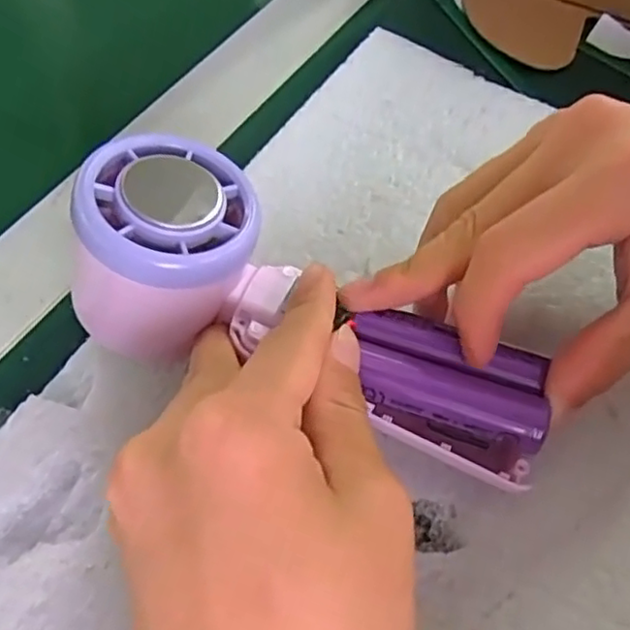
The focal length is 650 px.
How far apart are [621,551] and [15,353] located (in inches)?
8.64

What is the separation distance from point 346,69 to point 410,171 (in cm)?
6.4

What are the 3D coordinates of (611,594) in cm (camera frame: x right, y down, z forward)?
(9.1, 8.6, 20.2)

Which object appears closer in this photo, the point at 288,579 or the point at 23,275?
the point at 288,579

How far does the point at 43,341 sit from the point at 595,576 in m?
0.206

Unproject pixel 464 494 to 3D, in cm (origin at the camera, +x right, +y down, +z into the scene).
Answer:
(4.9, 5.9, 21.6)

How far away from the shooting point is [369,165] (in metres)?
0.283

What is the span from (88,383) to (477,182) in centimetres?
14.8

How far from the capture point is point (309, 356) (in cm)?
17.6

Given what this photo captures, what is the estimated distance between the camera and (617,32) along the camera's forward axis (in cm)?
34.3

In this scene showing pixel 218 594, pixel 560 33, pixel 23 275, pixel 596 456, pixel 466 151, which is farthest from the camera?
pixel 560 33

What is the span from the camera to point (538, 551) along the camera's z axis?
0.207 meters

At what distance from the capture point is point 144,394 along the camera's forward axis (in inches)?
8.84

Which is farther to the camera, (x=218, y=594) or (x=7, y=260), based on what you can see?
(x=7, y=260)

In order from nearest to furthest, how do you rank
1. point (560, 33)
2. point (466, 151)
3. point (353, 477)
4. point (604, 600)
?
point (353, 477)
point (604, 600)
point (466, 151)
point (560, 33)

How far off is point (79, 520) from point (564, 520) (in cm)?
15.4

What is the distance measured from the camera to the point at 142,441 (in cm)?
15.5

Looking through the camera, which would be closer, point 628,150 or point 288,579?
point 288,579

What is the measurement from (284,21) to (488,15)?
0.123m

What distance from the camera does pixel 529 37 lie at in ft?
1.234

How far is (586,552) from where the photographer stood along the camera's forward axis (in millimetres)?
207

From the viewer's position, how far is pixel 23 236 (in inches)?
10.41

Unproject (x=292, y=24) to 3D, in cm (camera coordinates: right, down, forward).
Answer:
(-1.2, -15.2, 34.3)
